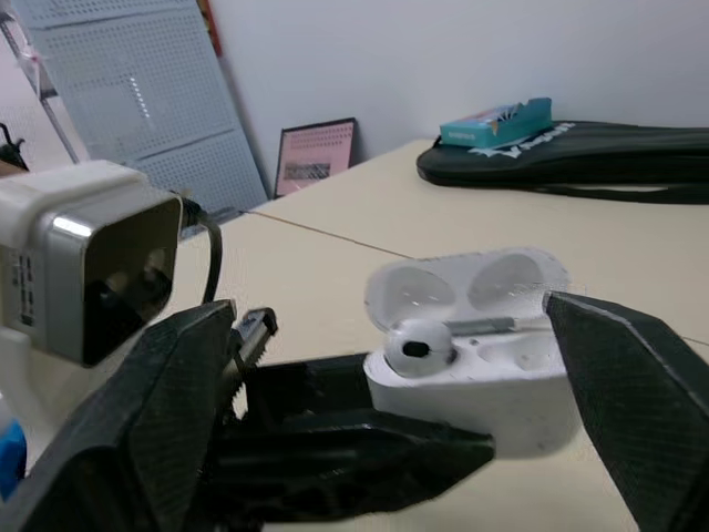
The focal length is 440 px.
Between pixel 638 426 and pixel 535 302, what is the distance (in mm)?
44

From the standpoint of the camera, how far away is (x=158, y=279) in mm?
130

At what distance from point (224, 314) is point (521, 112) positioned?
0.62 meters

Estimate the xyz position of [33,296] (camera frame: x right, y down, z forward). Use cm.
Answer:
(-7.7, 0.7, 10.2)

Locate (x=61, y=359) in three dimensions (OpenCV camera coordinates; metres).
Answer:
(-0.080, 0.025, 0.116)

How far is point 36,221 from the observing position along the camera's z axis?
0.10m

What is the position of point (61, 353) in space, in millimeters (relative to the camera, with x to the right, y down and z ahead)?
(-74, 21, 107)

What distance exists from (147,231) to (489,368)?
0.10 m

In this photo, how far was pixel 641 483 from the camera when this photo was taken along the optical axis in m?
0.07

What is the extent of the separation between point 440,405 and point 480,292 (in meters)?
0.03

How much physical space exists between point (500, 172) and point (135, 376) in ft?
1.82

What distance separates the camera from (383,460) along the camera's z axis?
99mm

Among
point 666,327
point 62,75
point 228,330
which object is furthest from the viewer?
point 62,75

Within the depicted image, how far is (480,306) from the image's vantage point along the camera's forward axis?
109 mm

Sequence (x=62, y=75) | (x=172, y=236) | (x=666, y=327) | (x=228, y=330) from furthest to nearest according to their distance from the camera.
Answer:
(x=62, y=75) > (x=172, y=236) > (x=228, y=330) > (x=666, y=327)

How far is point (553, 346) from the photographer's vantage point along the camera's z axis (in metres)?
0.10

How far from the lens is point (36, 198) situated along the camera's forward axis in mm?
98

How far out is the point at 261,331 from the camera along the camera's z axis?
0.15 meters

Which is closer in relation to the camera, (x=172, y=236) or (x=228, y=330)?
(x=228, y=330)

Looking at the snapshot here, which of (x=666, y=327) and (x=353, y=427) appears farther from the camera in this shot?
(x=353, y=427)

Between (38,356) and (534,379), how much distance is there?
12.2 centimetres

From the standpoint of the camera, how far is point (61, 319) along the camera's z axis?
103mm

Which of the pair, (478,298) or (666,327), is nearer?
(666,327)
